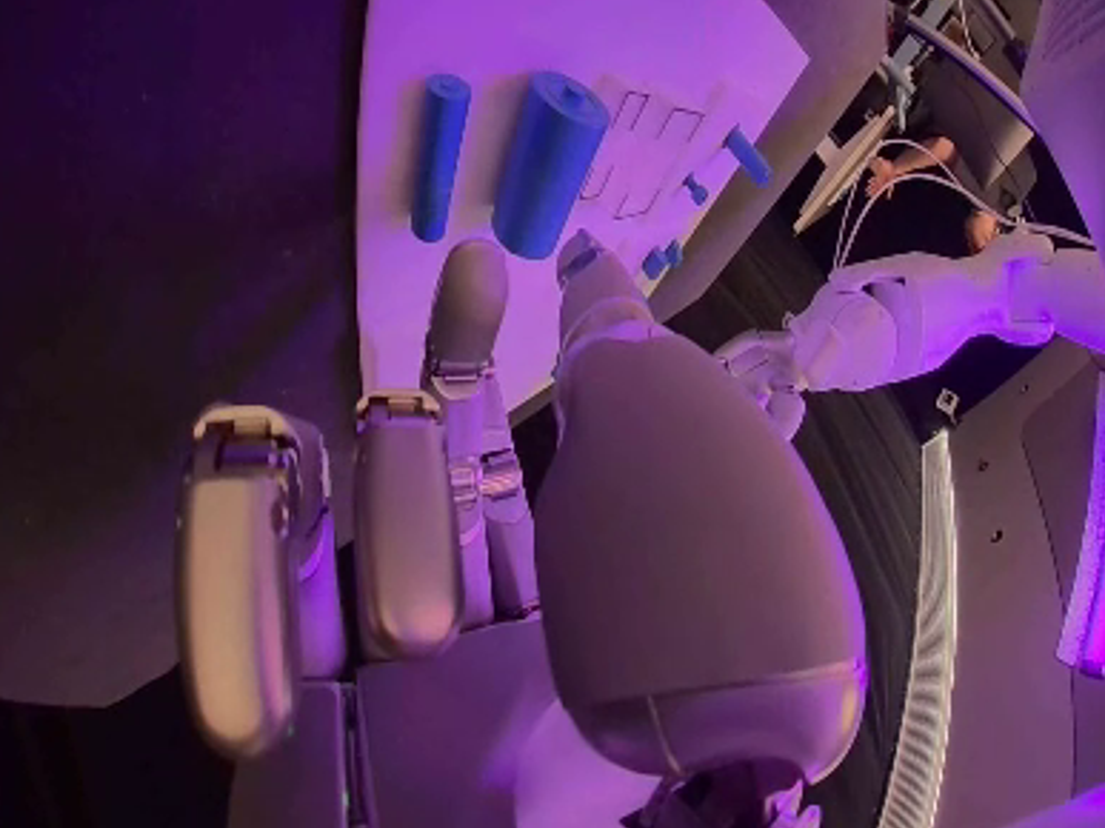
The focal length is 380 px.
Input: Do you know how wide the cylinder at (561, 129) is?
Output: Roughly 1.1 inches
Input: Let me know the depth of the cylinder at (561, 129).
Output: Roughly 4.7 inches
